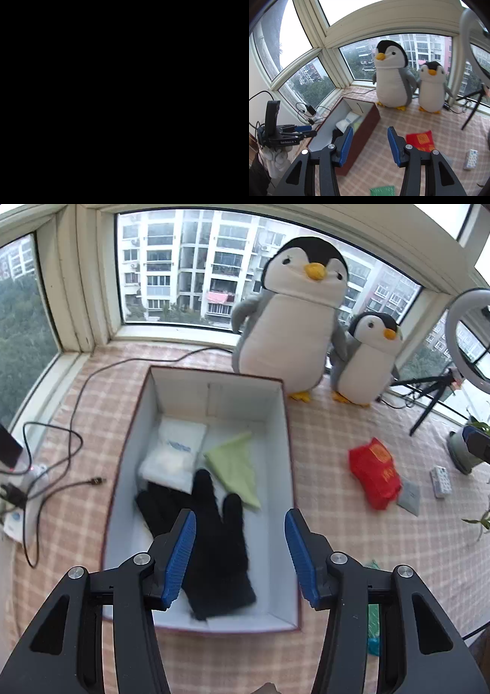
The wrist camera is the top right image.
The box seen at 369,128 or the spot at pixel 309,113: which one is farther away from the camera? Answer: The spot at pixel 309,113 is farther.
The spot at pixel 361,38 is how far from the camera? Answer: Approximately 36.1 cm.
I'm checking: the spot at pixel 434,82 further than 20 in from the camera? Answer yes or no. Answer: No.
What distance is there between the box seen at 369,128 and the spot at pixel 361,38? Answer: approx 41.1 cm
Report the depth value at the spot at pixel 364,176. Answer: It's roughly 26.3 cm from the lens.
